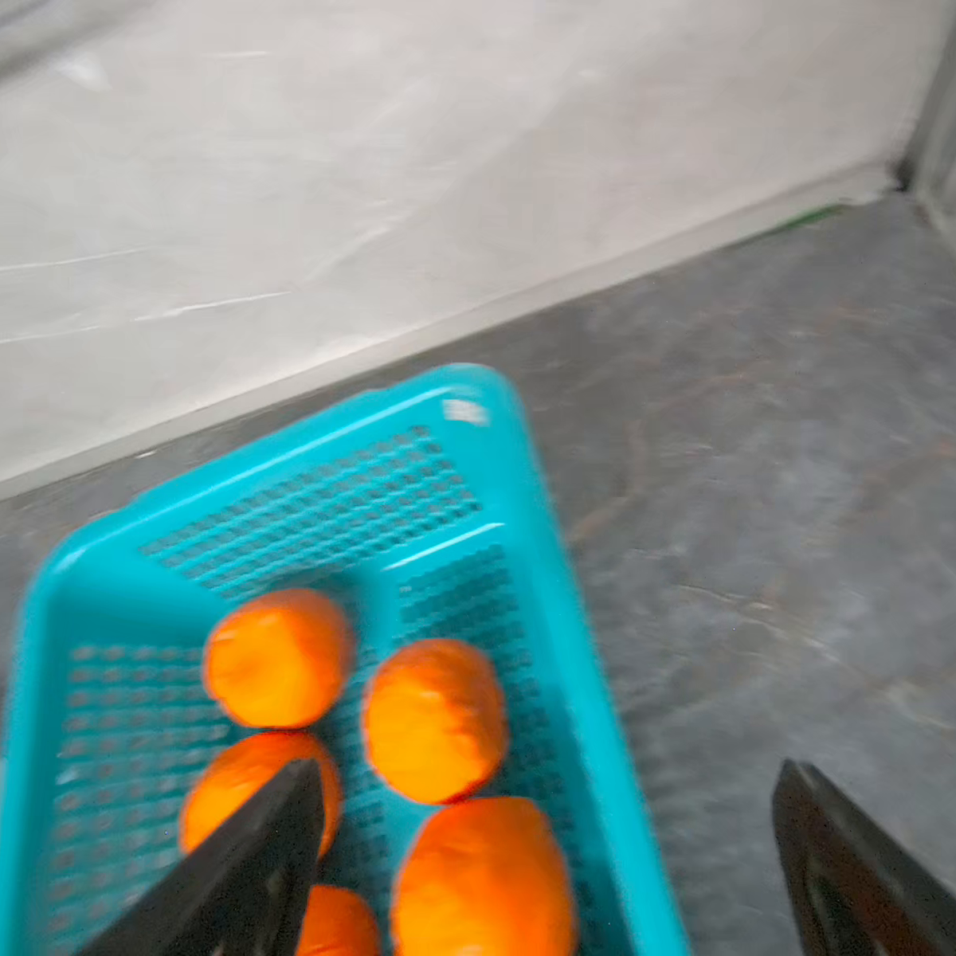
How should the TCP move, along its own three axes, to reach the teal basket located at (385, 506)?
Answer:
9.8 centimetres to the left; 5.7 centimetres down; 19.5 centimetres forward.
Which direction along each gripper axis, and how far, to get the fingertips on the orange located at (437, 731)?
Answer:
5.5 centimetres to the left; 11.1 centimetres down; 10.2 centimetres forward.
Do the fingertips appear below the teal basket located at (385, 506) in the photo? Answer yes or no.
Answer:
Yes.
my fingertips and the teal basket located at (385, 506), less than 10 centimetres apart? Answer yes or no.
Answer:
No.
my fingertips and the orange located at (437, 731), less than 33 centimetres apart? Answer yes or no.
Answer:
Yes.
